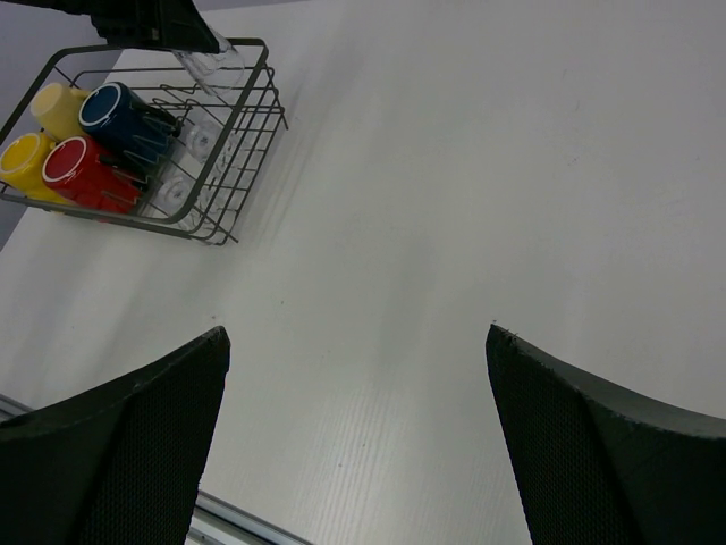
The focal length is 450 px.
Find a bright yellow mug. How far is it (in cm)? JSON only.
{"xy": [24, 158], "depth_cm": 58.5}
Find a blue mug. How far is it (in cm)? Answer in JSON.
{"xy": [137, 131], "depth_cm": 59.1}
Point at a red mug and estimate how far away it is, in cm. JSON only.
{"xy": [82, 173], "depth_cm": 54.1}
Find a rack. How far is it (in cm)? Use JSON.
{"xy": [243, 133], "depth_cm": 57.5}
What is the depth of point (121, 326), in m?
0.561
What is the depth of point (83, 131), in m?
0.618
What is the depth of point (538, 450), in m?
0.104
